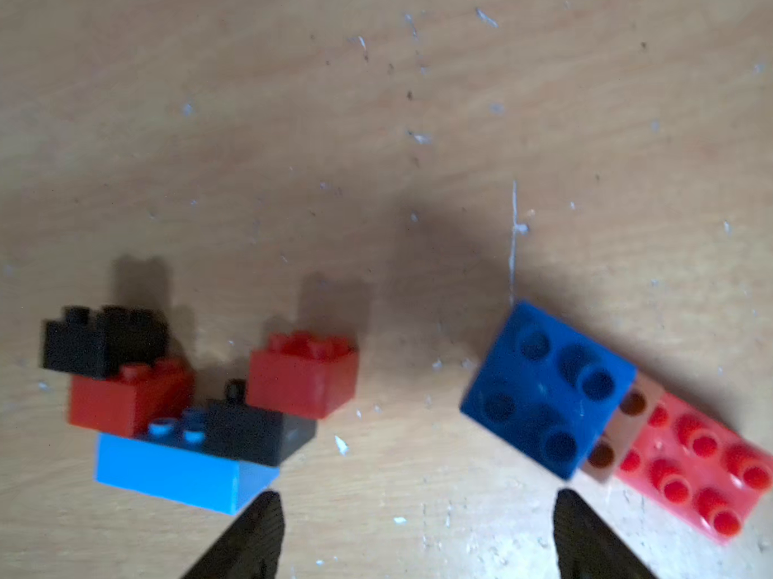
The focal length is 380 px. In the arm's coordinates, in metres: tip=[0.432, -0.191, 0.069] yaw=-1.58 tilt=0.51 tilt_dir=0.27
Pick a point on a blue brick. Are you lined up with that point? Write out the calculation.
Blue brick: at (167, 469)
Going straight down, the gripper lands at: (431, 431)
Error right in the image ≈ -0.095 m
Error up in the image ≈ -0.009 m
Image right, in the arm's axes = (cos(yaw), sin(yaw)) = (cos(-1.58), sin(-1.58)) = (-0.009, -1.000)
Image up, in the arm's axes = (-sin(yaw), cos(yaw)) = (1.000, -0.009)
Move = error right × image right + error up × image up = -0.095 × (-0.009, -1.000) + (-0.009) × (1.000, -0.009) = (-0.008, 0.095) m
New position = tip + move = (0.432, -0.191) + (-0.008, 0.095) = (0.424, -0.096) m
Length of the move = √((-0.008)² + 0.095²) = 0.095 m
Lined up (within 0.02 m)? 0.095 ≥ 0.02, so no
